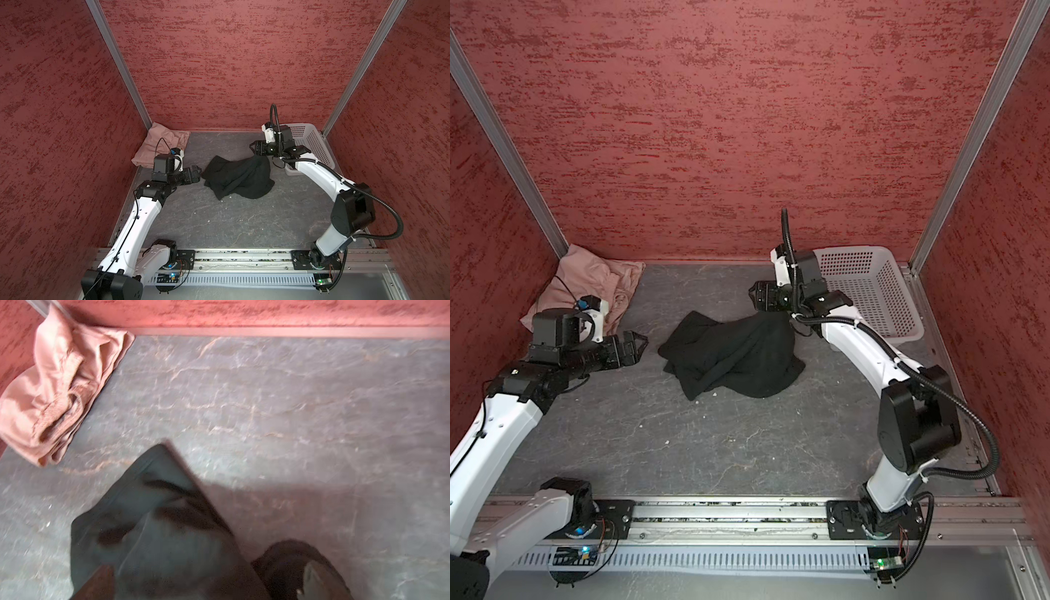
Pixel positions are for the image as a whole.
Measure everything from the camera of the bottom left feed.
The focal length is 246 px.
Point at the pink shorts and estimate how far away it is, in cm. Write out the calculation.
Position in the image: (57, 389)
Opposite edges: (14, 450), (90, 326)
Size in pixels = √((90 − 14)² + (450 − 326)²) = 145 px
Actual size ≈ 29.5 cm
Distance = focal length × actual size / size in pixels = 246 × 29.5 / 145 = 50.0 cm
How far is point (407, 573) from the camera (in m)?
0.230
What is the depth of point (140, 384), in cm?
47.4
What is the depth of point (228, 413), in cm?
37.3
